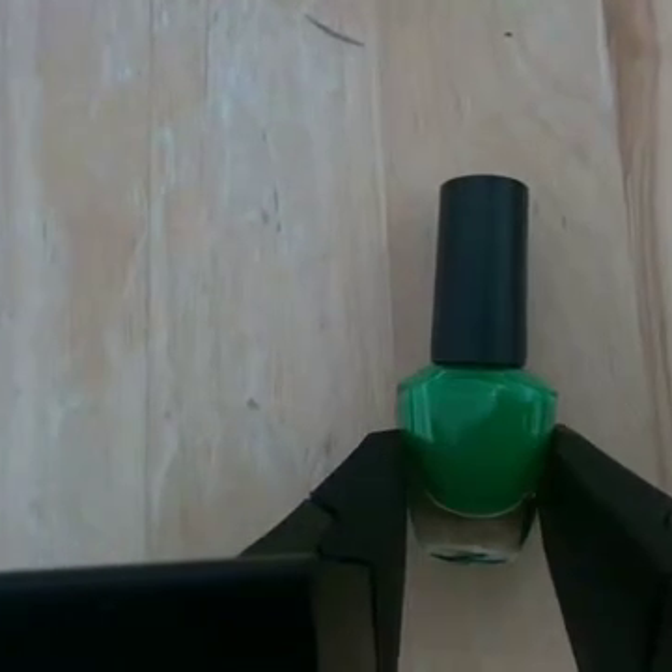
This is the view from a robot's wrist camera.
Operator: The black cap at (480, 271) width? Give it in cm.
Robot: 1.4 centimeters
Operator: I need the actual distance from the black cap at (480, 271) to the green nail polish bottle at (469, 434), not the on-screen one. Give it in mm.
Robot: 23 millimeters
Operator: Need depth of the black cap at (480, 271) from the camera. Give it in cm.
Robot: 8.8 centimeters
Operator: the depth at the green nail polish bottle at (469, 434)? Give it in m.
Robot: 0.085 meters
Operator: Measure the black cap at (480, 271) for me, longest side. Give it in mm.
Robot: 29 millimeters
